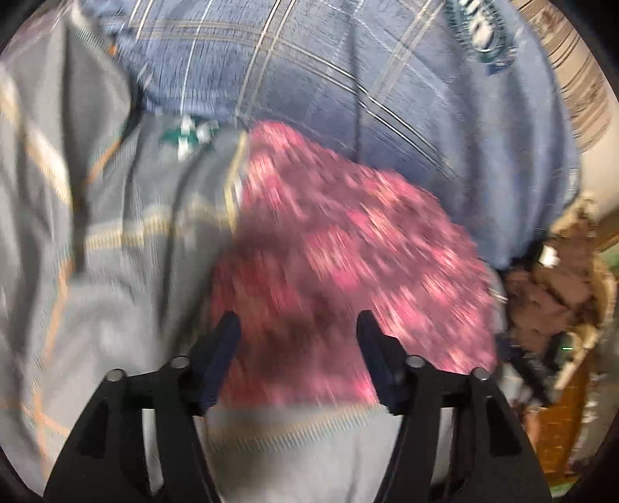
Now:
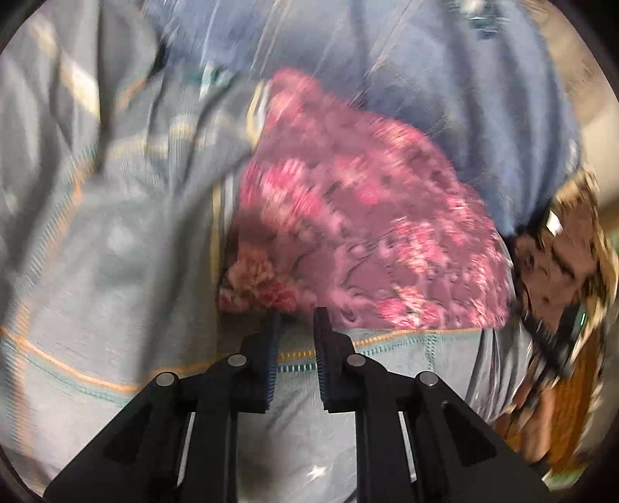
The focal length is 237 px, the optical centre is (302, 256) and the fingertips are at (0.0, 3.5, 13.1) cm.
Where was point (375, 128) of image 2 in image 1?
[362, 187]
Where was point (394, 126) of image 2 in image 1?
[383, 182]
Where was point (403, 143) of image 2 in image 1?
[391, 201]
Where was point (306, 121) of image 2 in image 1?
[286, 190]
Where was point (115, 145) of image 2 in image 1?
[92, 232]
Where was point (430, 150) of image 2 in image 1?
[424, 205]
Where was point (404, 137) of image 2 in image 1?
[393, 194]
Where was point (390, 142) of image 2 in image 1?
[377, 202]
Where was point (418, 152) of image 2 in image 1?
[407, 208]
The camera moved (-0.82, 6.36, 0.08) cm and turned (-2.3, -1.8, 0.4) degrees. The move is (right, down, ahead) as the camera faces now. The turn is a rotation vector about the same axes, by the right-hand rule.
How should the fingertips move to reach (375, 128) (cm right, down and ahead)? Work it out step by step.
Match in image 1: (362, 187)
Lens distortion: too large to triangulate
Depth by eye ≈ 22.5 cm
Right of the camera ≈ 8.0 cm
Down from the camera ≈ -14.0 cm
Offset = (right, down, depth) - fingertips = (8.0, -14.0, 22.5) - (0.0, 3.5, 13.1) = (8.0, -17.5, 9.4) cm
Between the fingers? no
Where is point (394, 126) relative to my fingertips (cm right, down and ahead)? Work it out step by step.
Match in image 1: (383, 182)
Lens distortion: too large to triangulate
Depth by eye ≈ 23.6 cm
Right of the camera ≈ 10.9 cm
Down from the camera ≈ -15.4 cm
Offset = (right, down, depth) - fingertips = (10.9, -15.4, 23.6) - (0.0, 3.5, 13.1) = (10.9, -18.9, 10.5) cm
Between the fingers? no
